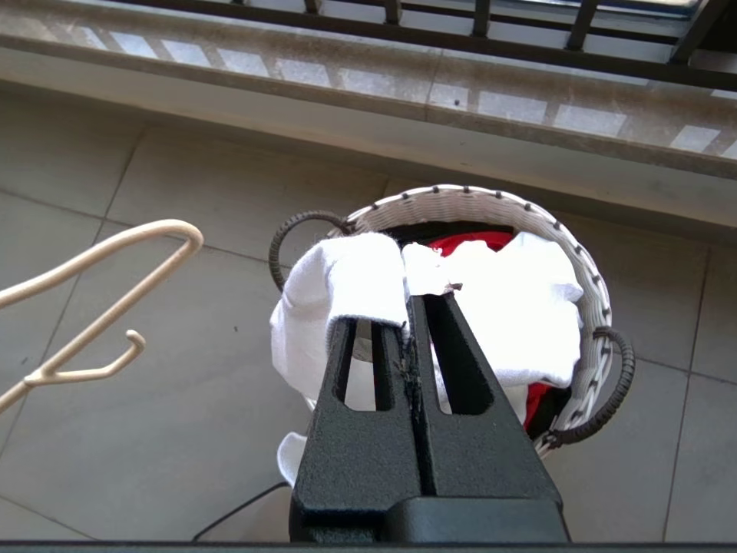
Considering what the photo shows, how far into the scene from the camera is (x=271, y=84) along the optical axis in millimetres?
824

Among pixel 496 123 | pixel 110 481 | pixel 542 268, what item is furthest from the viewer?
pixel 110 481

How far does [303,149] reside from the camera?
1035mm

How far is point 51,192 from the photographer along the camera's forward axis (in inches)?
45.41

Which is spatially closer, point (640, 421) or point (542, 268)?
point (542, 268)

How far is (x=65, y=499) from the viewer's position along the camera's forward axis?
0.938 metres

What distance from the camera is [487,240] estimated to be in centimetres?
62.8

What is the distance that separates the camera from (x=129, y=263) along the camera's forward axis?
106.9cm

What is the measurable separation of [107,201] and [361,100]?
68.1 cm

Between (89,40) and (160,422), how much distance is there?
28.92 inches

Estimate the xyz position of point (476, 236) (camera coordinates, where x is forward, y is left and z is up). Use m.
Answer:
(0.644, -0.138, 0.052)

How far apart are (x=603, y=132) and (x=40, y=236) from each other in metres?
1.170

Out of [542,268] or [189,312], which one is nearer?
[542,268]

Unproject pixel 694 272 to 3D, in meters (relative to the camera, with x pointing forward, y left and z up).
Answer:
(0.870, -0.561, 0.007)

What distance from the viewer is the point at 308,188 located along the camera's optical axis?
103.9cm

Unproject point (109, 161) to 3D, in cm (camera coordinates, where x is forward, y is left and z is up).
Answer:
(115.1, 61.1, 27.1)

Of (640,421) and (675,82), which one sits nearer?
(675,82)

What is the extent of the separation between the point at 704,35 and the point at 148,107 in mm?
1016

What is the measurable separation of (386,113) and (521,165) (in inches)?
9.62

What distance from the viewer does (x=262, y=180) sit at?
1.067 m

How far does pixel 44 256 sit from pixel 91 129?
0.328m

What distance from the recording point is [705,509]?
77.4cm

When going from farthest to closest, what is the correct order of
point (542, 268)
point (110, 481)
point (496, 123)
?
1. point (110, 481)
2. point (496, 123)
3. point (542, 268)
